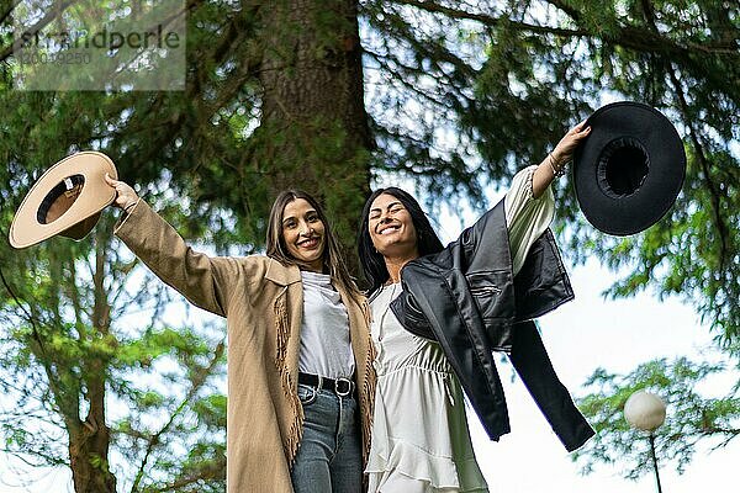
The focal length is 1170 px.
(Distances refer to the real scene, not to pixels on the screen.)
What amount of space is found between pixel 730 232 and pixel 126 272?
12.3ft

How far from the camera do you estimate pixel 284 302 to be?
3.18 m

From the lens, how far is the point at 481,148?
5629 mm

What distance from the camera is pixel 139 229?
299 centimetres

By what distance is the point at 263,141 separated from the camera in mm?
4902

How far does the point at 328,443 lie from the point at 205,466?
534 centimetres

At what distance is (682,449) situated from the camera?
795 cm

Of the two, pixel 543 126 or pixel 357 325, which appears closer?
pixel 357 325

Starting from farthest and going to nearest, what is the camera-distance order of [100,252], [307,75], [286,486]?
[100,252] → [307,75] → [286,486]

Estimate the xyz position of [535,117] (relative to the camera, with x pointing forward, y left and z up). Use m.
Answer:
(5.59, -0.79, 0.62)

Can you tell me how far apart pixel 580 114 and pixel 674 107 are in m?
0.56

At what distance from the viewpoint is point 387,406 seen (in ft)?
10.3

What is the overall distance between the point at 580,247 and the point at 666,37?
1.28m

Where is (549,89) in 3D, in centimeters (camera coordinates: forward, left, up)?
(565, -87, 76)

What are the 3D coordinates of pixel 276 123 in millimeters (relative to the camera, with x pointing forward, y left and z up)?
(4895, 390, 513)

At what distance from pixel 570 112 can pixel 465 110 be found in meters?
0.52

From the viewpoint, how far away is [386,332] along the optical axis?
324 centimetres

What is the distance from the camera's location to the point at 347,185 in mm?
4547

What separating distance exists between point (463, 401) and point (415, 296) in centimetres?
34

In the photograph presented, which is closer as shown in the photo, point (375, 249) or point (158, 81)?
point (375, 249)

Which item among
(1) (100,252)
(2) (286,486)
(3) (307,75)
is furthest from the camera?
(1) (100,252)

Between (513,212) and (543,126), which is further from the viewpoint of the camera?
(543,126)

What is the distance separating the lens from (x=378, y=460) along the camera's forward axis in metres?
3.09
